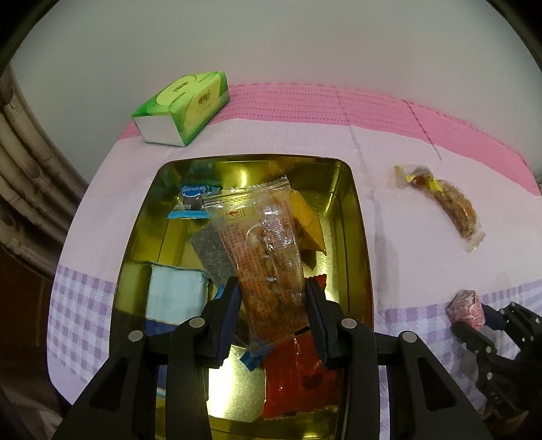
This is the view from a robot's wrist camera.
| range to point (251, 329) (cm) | 11 |
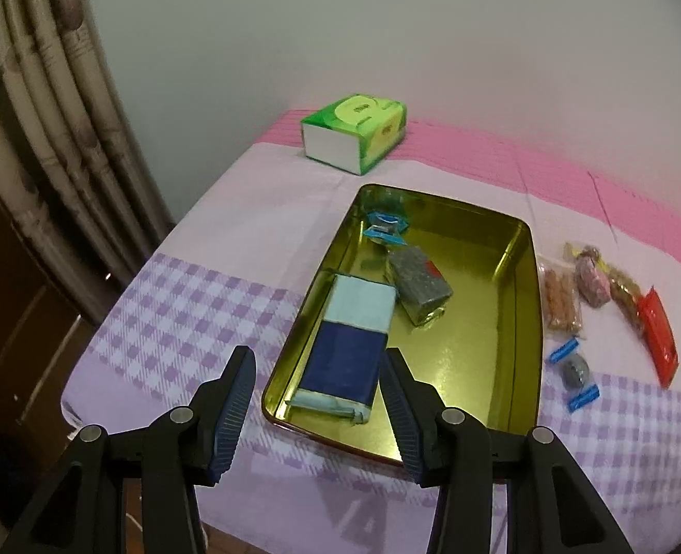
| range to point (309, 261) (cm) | 31 |
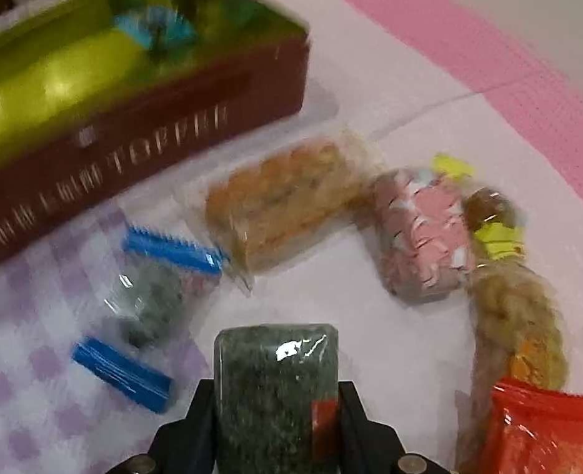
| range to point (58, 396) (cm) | 12 |
